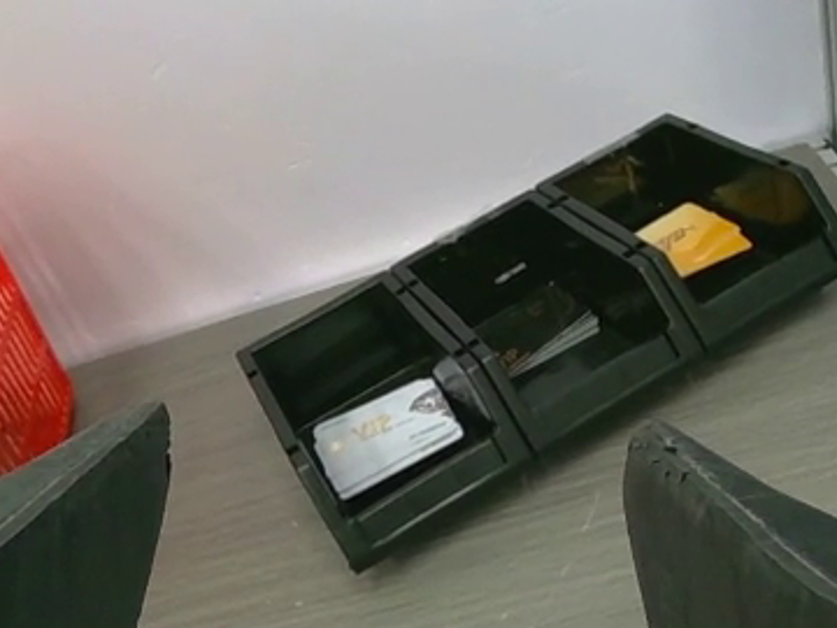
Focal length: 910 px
What's the end-to-end length of the black three-part tray?
A. 361 mm
B. 591 mm
-> A. 361 mm
Need depth of the black three-part tray from the camera.
A. 1120 mm
B. 326 mm
C. 604 mm
-> C. 604 mm
